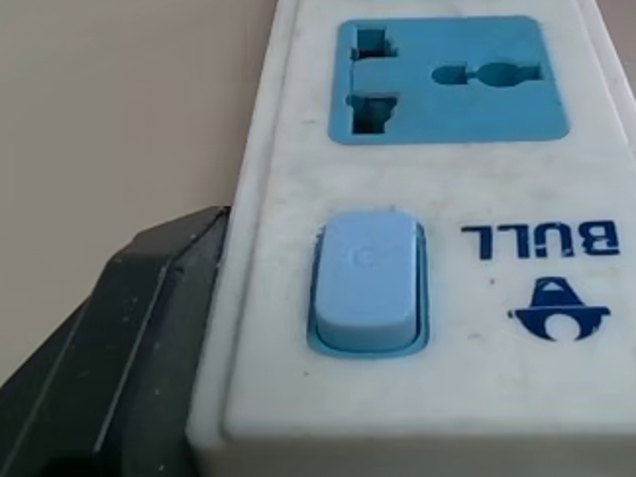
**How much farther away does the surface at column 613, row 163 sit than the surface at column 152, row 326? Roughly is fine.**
24 mm farther.

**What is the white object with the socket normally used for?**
It is used to supply electrical power to devices that are plugged into it.

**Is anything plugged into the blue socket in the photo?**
No, it's empty.

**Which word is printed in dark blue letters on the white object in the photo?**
The word printed on it is BULL.

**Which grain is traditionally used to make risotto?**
Rice, such as arborio

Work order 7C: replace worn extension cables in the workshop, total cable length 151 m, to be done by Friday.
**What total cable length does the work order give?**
151 m

